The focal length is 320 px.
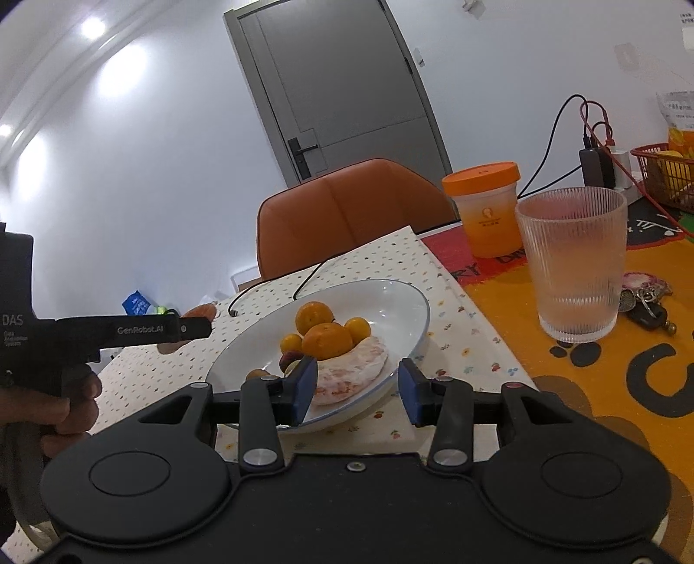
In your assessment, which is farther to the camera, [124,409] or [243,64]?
[243,64]

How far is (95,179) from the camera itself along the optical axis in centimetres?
153.5

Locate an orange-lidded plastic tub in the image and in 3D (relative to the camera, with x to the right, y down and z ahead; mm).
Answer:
(488, 208), at (157, -93, 354)

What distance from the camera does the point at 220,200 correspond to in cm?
168.4

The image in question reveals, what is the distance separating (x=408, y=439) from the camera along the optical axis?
185mm

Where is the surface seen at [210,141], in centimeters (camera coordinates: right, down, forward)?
(-81.7, -82.0, 155.8)

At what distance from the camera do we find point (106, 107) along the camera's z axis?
1381 millimetres

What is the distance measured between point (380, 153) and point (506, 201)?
4.718ft

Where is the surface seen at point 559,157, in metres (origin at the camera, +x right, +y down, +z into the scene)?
(0.580, -0.371, 0.737)

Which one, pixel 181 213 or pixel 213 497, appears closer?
pixel 213 497

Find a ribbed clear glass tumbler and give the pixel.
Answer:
(575, 265)

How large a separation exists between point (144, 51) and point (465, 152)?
2.032 meters

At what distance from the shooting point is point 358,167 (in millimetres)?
791

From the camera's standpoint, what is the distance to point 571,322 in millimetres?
196

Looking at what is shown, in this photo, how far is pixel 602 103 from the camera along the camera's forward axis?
1.539 ft

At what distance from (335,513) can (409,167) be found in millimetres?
1797

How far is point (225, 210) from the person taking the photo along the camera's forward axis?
1705 millimetres

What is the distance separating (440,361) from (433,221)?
0.562 m

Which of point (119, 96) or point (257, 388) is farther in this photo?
point (119, 96)
